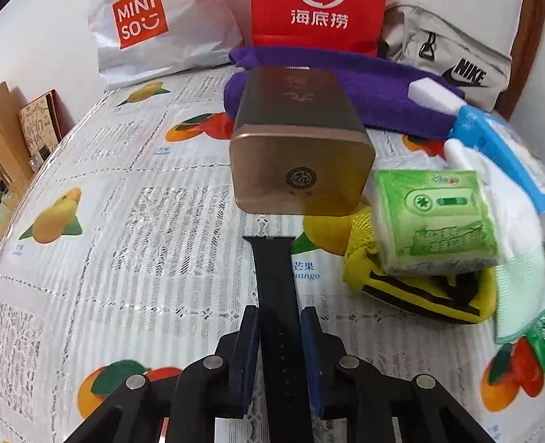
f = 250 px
What is the depth value of the bronze box at (299, 169)?
=> 14.1 centimeters or so.
What's the range from the camera to the long black watch strap at (275, 268)?
=> 14.3 centimeters, roughly.
The green tissue pack at (436, 227) — depth?
=> Maybe 9.9 centimeters.
What depth does the camera see the yellow-black pouch at (420, 289) at?
=> Maybe 11.4 centimeters.
Give me the range from the camera to the spot at pixel (407, 234).
=> It's roughly 10.3 centimeters from the lens.
